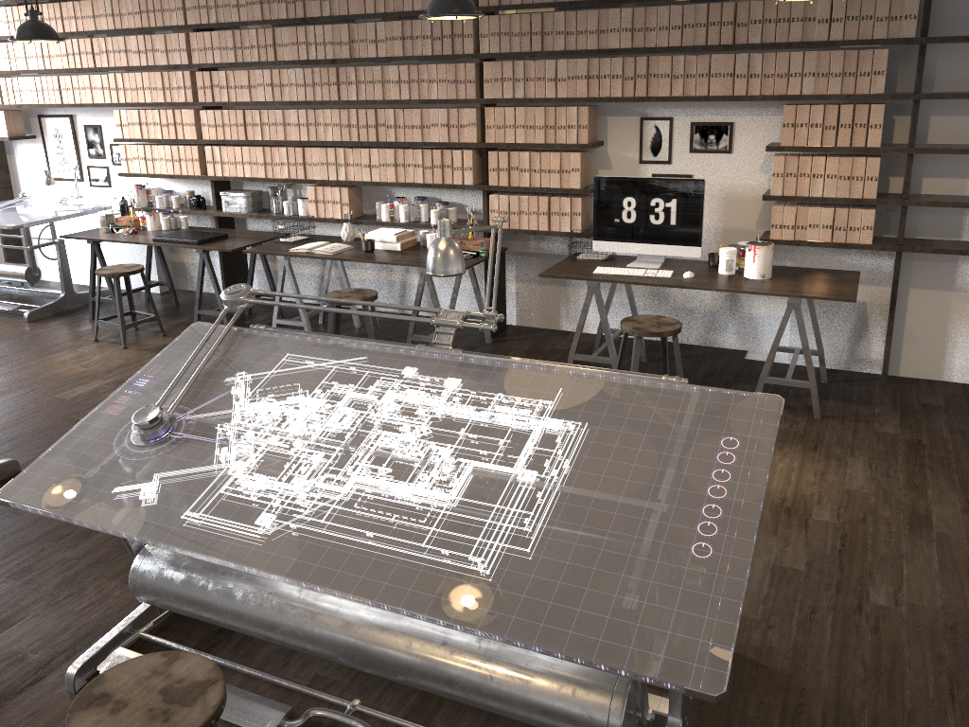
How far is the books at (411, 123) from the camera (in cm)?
565.7
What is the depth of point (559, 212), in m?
5.35
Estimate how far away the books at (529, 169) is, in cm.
539.0
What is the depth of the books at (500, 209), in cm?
555.8
